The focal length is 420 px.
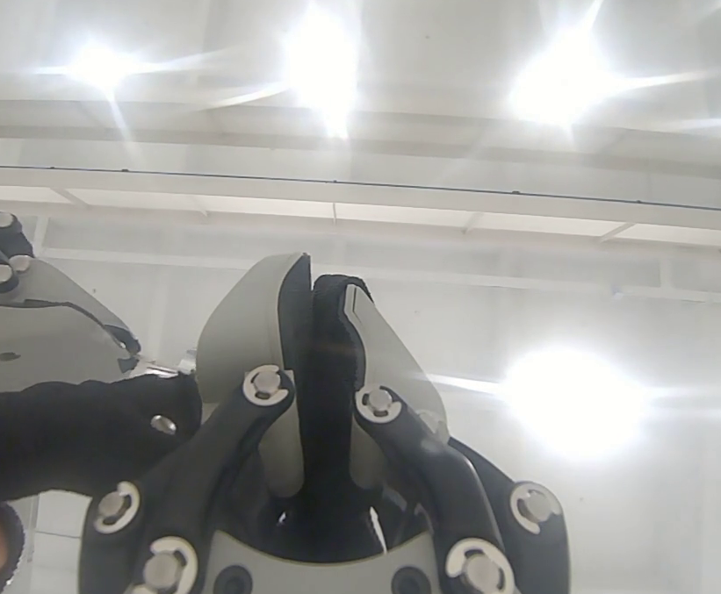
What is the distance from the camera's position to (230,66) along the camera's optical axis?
14.923ft

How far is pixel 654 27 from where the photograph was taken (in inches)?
157.68

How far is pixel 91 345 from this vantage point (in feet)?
0.425

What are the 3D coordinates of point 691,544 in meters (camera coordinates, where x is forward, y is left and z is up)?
(3.378, -2.677, -1.999)

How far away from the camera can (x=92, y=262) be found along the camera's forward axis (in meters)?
5.642

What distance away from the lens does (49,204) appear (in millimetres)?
5562

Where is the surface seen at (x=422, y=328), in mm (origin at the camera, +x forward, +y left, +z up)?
(4819, -701, -356)

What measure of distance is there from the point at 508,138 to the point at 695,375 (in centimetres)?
303.5

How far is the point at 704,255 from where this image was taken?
4586 millimetres

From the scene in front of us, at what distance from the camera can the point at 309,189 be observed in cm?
485.2

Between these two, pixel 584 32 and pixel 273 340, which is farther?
pixel 584 32

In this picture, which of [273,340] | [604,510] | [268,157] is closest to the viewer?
[273,340]

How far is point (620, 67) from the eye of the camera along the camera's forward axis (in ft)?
13.832

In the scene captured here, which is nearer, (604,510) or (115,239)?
(604,510)

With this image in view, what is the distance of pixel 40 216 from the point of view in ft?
18.585

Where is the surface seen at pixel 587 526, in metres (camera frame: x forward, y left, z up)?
(3.582, -1.913, -1.941)

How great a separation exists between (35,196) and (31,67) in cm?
168.4

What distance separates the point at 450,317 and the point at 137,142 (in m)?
4.459

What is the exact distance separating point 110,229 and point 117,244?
25.6cm

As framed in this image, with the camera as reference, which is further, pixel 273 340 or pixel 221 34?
pixel 221 34

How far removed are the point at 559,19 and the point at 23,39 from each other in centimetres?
580.6

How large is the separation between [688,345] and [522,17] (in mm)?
3659

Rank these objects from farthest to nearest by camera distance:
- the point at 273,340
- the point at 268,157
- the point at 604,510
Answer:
the point at 268,157 > the point at 604,510 > the point at 273,340
